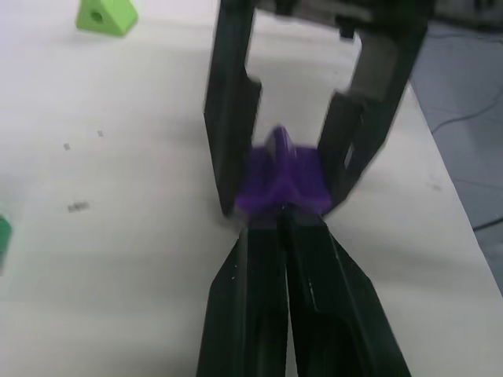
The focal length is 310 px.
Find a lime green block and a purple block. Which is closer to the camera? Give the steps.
Lime green block: at (112, 17), depth ≈ 19.5 cm
Purple block: at (284, 176), depth ≈ 10.0 cm
Compare the depths: 10.0 < 19.5
Closer to the camera: purple block
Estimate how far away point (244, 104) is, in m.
0.091
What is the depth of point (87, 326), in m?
0.094
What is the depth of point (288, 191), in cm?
10.1
